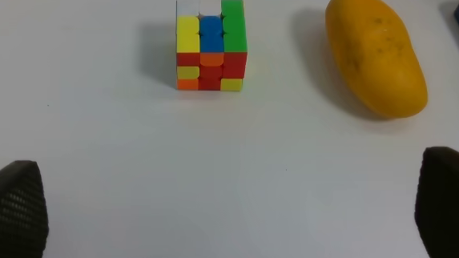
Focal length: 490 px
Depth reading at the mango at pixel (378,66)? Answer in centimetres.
31.8
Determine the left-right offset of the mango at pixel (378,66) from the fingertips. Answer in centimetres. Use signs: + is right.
+10.9
